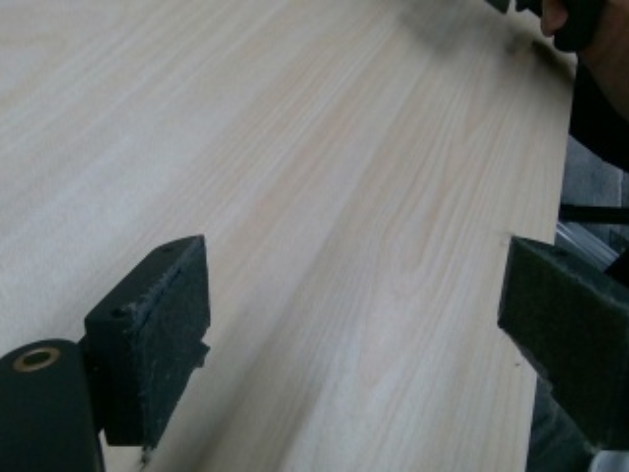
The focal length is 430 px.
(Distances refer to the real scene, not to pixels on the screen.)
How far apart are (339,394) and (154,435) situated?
0.271 feet

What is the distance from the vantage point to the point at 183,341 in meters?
0.082

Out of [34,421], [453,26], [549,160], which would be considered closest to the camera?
[34,421]

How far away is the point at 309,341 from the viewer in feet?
0.483

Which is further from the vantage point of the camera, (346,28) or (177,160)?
(346,28)

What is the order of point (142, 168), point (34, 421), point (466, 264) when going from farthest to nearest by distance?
point (466, 264)
point (142, 168)
point (34, 421)

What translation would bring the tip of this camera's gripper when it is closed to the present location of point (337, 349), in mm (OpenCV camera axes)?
(-3, 32, 36)

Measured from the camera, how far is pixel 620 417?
0.067 metres

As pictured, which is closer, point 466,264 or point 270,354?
point 270,354

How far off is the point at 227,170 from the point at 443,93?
0.500 ft

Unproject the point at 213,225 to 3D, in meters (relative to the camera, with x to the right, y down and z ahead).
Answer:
(-0.036, -0.004, 0.153)

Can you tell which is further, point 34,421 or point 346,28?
point 346,28

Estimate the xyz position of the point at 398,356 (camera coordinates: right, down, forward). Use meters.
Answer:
(0.031, 0.045, 0.158)

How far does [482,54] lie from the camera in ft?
0.974

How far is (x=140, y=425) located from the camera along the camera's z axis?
0.068 metres

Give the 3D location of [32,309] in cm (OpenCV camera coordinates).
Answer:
(-7.9, 2.1, 11.9)

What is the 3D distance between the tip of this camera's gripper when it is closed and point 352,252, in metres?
0.059

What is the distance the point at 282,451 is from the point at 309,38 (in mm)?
198

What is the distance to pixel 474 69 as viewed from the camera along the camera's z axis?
28.2 cm

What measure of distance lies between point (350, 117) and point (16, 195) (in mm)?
143

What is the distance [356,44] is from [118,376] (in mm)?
227

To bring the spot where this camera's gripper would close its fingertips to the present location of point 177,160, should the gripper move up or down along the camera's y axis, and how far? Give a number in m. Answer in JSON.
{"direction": "up", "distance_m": 0.036}

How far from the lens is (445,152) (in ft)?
0.744

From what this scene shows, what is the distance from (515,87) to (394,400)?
243mm

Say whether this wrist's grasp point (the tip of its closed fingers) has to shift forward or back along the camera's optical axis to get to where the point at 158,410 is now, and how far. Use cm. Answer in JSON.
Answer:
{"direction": "back", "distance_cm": 4.2}

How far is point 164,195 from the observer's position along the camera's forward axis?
0.496ft

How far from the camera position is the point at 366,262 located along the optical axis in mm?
172
